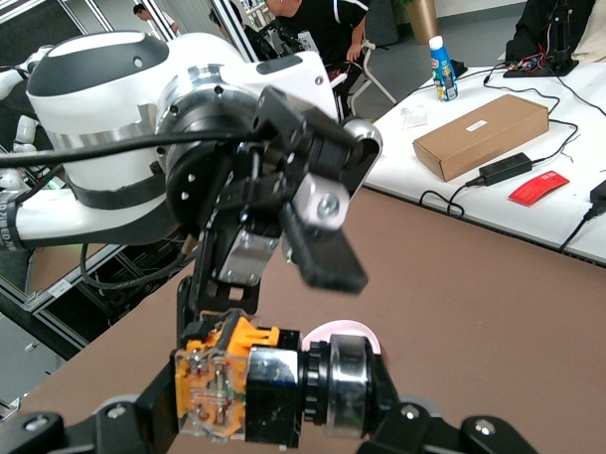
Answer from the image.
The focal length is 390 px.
What's the spatial distance between the point at (476, 440) and the switch near (250, 389)?
A: 9.4 centimetres B: 18.6 centimetres C: 6.6 centimetres D: 13.2 centimetres
Answer:
C: 6.6 centimetres
What's the spatial distance between the point at (252, 215) and the point at (399, 408)?
A: 8.9 centimetres B: 13.7 centimetres C: 5.7 centimetres D: 21.2 centimetres
Answer:
B: 13.7 centimetres
What's the spatial distance between the point at (153, 195) and the point at (37, 212)?
A: 10.1 centimetres B: 5.2 centimetres
Answer:
A: 10.1 centimetres
What's the spatial distance between the point at (251, 245) and the point at (189, 176)?
A: 6.0 centimetres B: 11.8 centimetres C: 3.1 centimetres D: 1.6 centimetres
Answer:
A: 6.0 centimetres
Depth of the point at (252, 215) from the viewer?
A: 31.7 centimetres B: 22.1 centimetres
Answer:
B: 22.1 centimetres
What's the camera's distance to the point at (251, 245)?
A: 36.7 centimetres B: 23.6 centimetres
Answer:
B: 23.6 centimetres
From the camera's point of view, which is nearer: the switch near (250, 389) or the point at (189, 176)?
A: the switch near (250, 389) B: the point at (189, 176)
Answer:
A: the switch near (250, 389)
Give me the range from the camera to the point at (37, 212).
A: 14.3 centimetres B: 6.5 centimetres C: 3.0 centimetres D: 31.2 centimetres
Answer:
D: 31.2 centimetres
